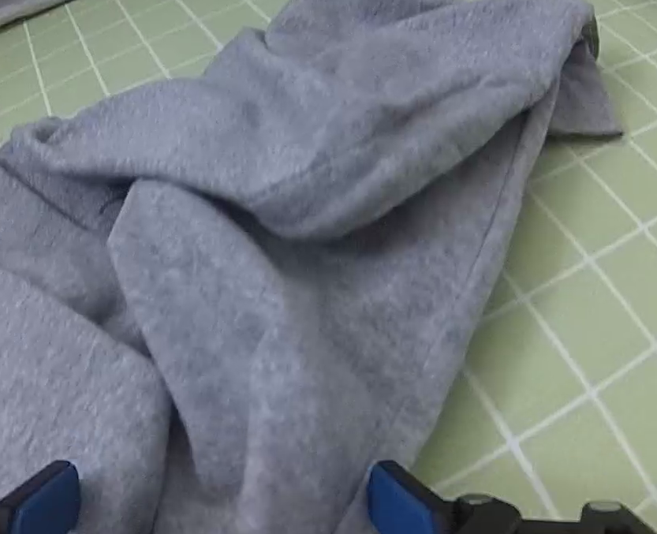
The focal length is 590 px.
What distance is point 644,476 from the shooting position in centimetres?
18.3

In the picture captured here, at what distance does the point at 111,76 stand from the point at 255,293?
0.858ft

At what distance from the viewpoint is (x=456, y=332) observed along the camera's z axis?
17.7 centimetres

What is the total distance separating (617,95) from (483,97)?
0.14m

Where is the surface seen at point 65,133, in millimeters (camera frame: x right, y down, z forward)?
(-114, -62, 237)

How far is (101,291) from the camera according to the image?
0.21m

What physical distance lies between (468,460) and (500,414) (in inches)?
0.83

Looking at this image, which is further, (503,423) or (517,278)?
(517,278)

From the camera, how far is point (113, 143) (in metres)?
0.22

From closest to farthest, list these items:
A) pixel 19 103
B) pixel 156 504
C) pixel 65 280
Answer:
1. pixel 156 504
2. pixel 65 280
3. pixel 19 103

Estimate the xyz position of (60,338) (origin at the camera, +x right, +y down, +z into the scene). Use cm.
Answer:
(-8.8, 2.3, 17.7)

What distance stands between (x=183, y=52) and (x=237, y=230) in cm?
23.0

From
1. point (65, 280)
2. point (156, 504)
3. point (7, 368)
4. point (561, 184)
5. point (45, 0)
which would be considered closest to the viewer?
point (156, 504)

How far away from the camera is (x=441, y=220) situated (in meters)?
0.21

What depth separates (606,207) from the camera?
0.25 meters

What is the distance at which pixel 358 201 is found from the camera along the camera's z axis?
0.18m

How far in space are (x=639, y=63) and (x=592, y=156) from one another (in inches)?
4.19

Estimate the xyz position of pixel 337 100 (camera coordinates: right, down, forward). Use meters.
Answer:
(0.004, -0.058, 0.199)

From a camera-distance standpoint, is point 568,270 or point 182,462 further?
point 568,270

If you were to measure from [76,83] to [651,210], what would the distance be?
1.132ft

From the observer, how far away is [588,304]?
0.23 meters

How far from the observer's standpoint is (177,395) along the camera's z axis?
0.469 ft

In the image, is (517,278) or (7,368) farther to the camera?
(517,278)
